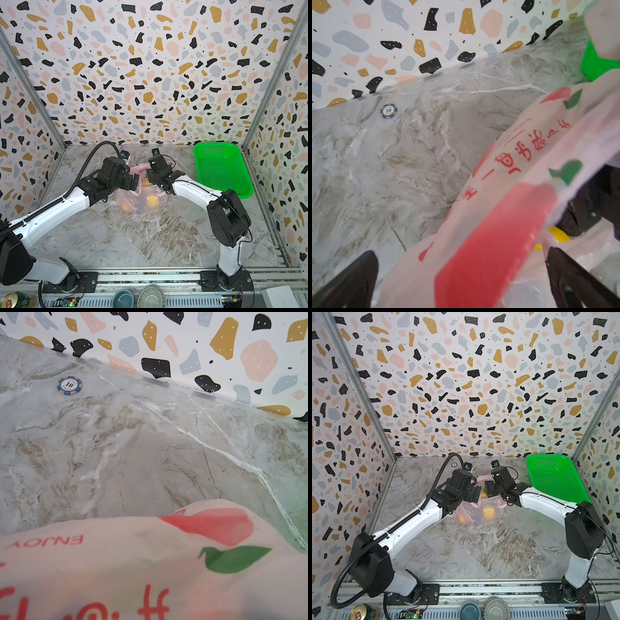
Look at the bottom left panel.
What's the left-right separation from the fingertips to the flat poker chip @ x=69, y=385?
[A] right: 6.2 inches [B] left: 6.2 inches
[B]
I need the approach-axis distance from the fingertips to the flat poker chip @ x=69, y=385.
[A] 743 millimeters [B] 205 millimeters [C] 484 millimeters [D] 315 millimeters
[D]
